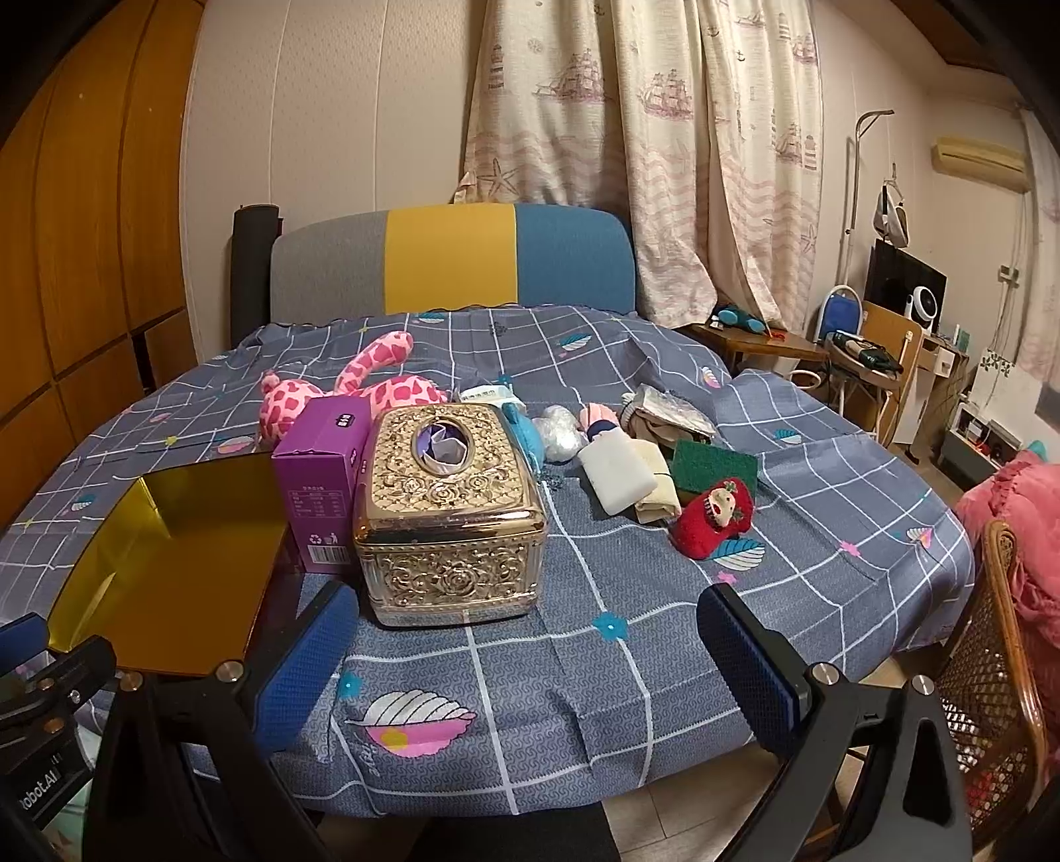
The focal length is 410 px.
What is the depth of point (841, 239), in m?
1.390
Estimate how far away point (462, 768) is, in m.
0.200
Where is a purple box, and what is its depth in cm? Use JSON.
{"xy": [321, 478], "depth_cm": 26.6}
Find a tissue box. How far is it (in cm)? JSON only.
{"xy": [450, 510], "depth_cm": 23.2}
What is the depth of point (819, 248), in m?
1.408
